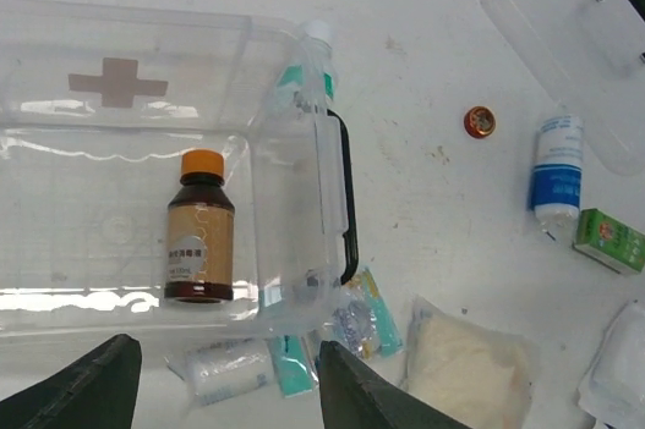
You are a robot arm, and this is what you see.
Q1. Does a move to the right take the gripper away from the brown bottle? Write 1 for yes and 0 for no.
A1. 1

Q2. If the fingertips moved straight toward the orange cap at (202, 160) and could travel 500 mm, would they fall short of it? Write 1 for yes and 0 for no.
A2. 0

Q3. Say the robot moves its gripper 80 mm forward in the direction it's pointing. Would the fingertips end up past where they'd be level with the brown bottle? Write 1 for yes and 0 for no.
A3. 0

